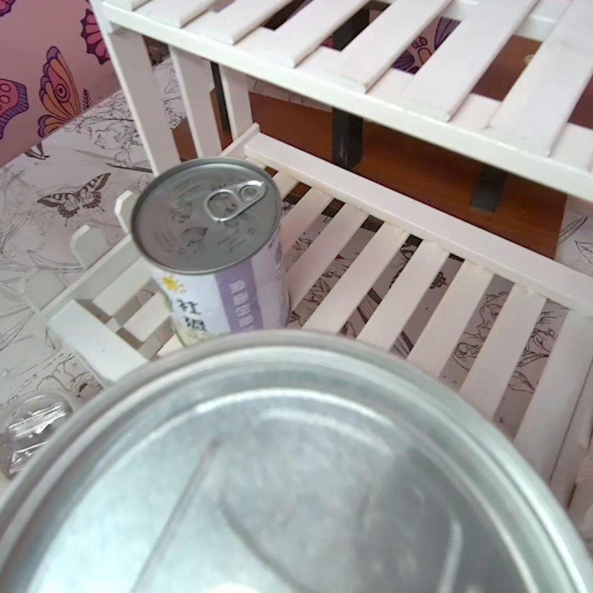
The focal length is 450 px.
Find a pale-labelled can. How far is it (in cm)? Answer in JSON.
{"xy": [206, 213], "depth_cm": 22.3}
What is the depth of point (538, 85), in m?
0.148
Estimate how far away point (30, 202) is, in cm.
55.8
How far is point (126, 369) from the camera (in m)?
0.255
